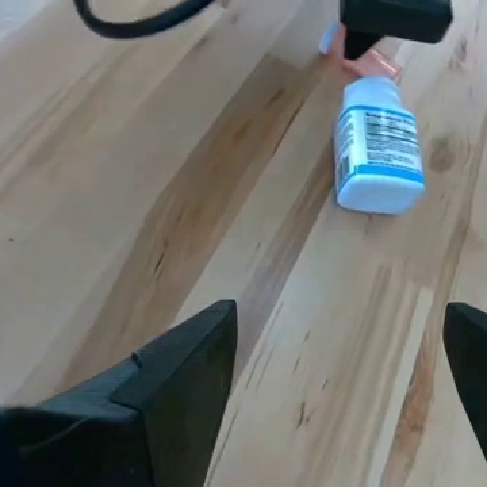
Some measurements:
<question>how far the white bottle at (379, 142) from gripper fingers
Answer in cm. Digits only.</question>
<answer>17.7</answer>
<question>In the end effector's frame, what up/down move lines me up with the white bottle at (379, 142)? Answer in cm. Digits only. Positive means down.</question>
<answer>-2.4</answer>
